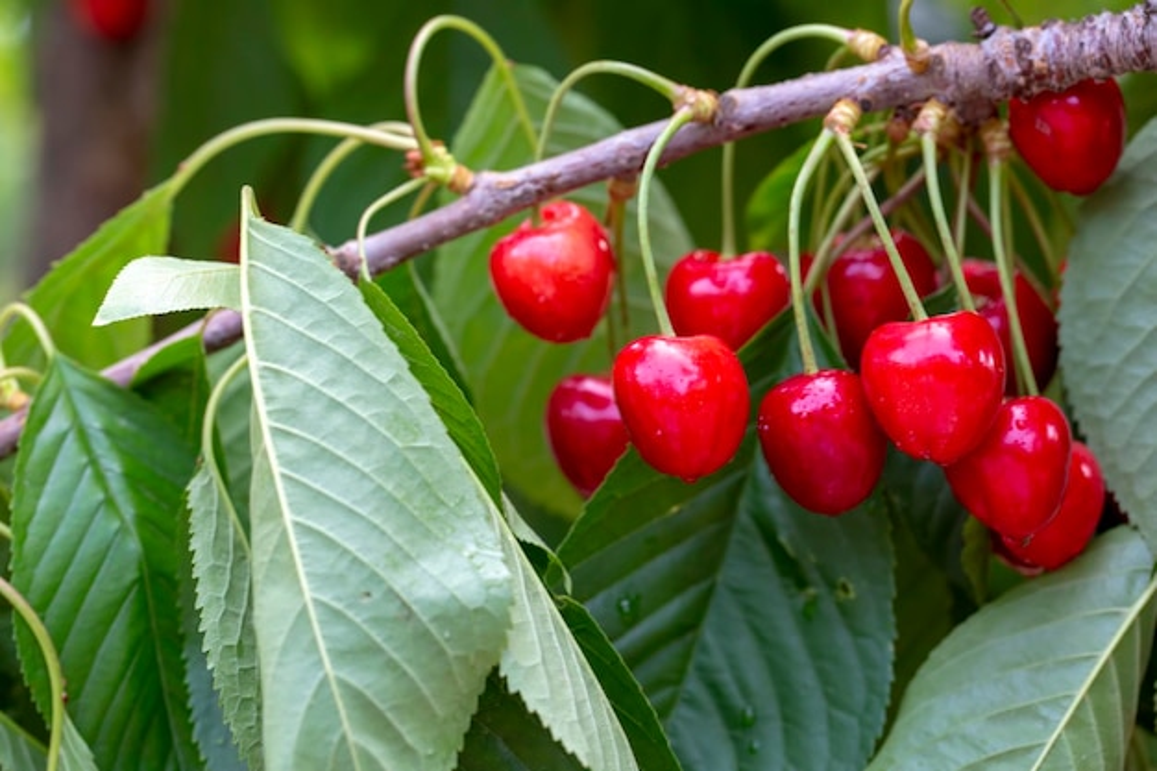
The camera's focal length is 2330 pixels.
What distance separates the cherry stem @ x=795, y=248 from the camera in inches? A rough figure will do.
14 inches.
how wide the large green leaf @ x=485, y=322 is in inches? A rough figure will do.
2 inches.
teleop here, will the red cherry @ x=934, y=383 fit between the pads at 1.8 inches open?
Yes.
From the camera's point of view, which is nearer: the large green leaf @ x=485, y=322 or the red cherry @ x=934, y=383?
The red cherry.
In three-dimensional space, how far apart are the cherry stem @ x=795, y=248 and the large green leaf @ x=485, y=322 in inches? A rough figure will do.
5 inches.
